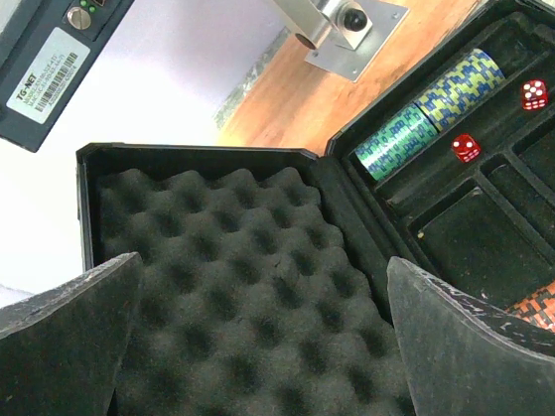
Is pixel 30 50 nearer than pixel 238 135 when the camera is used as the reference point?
Yes

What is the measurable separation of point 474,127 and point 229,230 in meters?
0.23

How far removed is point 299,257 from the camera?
1.109 ft

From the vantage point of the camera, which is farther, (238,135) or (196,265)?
(238,135)

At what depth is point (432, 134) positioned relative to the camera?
1.234ft

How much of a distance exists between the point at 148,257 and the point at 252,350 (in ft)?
0.32

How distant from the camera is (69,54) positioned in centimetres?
23.3

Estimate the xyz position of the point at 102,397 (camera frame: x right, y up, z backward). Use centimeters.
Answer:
(-4.9, -5.3, -11.9)

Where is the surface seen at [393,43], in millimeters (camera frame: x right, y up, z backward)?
(126, 179, -466)

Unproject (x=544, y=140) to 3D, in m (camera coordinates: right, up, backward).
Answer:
(0.212, 0.054, -0.336)

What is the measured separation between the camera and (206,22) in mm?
572

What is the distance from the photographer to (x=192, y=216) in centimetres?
33.7

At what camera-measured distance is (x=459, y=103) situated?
1.195ft

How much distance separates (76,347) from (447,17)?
1.514 feet

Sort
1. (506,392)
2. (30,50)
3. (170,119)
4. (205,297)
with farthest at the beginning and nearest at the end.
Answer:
(170,119) → (205,297) → (30,50) → (506,392)

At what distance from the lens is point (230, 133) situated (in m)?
0.59

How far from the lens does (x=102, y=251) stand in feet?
0.93

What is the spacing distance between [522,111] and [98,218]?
34.6 cm

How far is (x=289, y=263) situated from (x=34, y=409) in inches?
9.77

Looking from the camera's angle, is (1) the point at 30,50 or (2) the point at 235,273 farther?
(2) the point at 235,273

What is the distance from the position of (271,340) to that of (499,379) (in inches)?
8.39

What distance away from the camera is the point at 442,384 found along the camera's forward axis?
0.10 meters

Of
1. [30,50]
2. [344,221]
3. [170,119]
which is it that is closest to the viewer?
[30,50]
